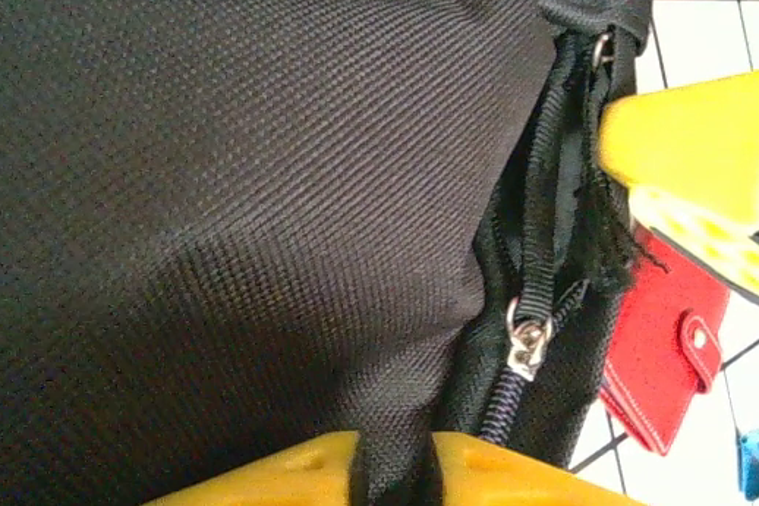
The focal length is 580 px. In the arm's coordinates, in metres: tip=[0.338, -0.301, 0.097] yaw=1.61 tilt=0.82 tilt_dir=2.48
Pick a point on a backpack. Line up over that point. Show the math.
Backpack: at (258, 148)
Where the gripper would land: (389, 457)
Offset right in the image ~ -0.028 m
Offset up in the image ~ 0.044 m
Image right, in the arm's axes = (cos(yaw), sin(yaw)) = (cos(1.61), sin(1.61)) = (-0.039, 0.999)
Image up, in the arm's axes = (-sin(yaw), cos(yaw)) = (-0.999, -0.039)
Move = offset right * image right + offset up * image up = -0.028 * (-0.039, 0.999) + 0.044 * (-0.999, -0.039) = (-0.043, -0.030) m
Goal = tip + move = (0.338, -0.301) + (-0.043, -0.030) = (0.295, -0.331) m
Distance to move = sqrt((-0.043)**2 + (-0.030)**2) = 0.052 m
Lined up before the move (within 0.02 m)? 0.052 >= 0.02, so no
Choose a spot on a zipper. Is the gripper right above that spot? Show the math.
Zipper: at (538, 317)
Where the gripper would land: (389, 457)
Offset right in the image ~ 0.032 m
Offset up in the image ~ 0.023 m
Image right, in the arm's axes = (cos(yaw), sin(yaw)) = (cos(1.61), sin(1.61)) = (-0.039, 0.999)
Image up, in the arm's axes = (-sin(yaw), cos(yaw)) = (-0.999, -0.039)
Move = offset right * image right + offset up * image up = 0.032 * (-0.039, 0.999) + 0.023 * (-0.999, -0.039) = (-0.024, 0.031) m
Goal = tip + move = (0.338, -0.301) + (-0.024, 0.031) = (0.314, -0.270) m
Distance to move = sqrt((-0.024)**2 + 0.031**2) = 0.039 m
Lined up (within 0.02 m)? 0.039 >= 0.02, so no
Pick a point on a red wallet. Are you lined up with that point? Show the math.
Red wallet: at (664, 354)
Where the gripper would land: (389, 457)
Offset right in the image ~ 0.197 m
Offset up in the image ~ 0.008 m
Image right, in the arm's axes = (cos(yaw), sin(yaw)) = (cos(1.61), sin(1.61)) = (-0.039, 0.999)
Image up, in the arm's axes = (-sin(yaw), cos(yaw)) = (-0.999, -0.039)
Move = offset right * image right + offset up * image up = 0.197 * (-0.039, 0.999) + 0.008 * (-0.999, -0.039) = (-0.016, 0.196) m
Goal = tip + move = (0.338, -0.301) + (-0.016, 0.196) = (0.322, -0.105) m
Distance to move = sqrt((-0.016)**2 + 0.196**2) = 0.197 m
Lined up (within 0.02 m)? 0.197 >= 0.02, so no
